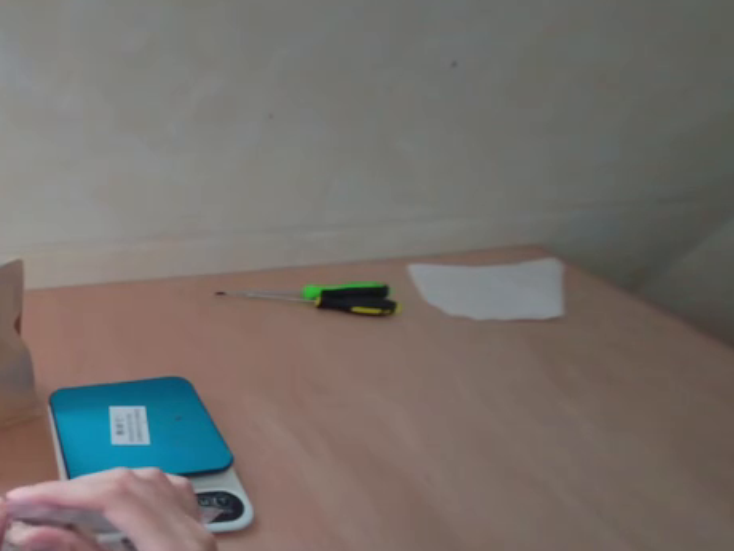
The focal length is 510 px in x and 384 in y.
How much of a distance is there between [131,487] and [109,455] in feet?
0.59

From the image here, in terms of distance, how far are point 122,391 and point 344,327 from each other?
28.2 centimetres

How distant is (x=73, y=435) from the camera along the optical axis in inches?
13.29

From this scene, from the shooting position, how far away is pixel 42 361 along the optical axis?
0.44 metres

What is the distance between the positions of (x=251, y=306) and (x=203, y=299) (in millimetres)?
56

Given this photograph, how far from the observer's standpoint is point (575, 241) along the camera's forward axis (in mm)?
925

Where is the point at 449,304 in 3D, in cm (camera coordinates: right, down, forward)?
(8.6, 4.6, 71.7)

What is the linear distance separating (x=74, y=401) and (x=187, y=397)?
0.317 feet

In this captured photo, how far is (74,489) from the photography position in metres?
0.16

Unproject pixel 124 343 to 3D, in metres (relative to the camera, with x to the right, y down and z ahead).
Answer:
(-0.214, 0.076, 0.498)

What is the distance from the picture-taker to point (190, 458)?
0.35 m

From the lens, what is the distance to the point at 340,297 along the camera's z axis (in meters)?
0.66

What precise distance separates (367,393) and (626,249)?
55.7 cm

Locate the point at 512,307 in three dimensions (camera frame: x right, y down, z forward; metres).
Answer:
(0.144, 0.054, 0.736)

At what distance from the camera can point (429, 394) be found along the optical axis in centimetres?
55.6

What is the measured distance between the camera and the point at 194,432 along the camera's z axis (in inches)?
14.96

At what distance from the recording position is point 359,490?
416 millimetres
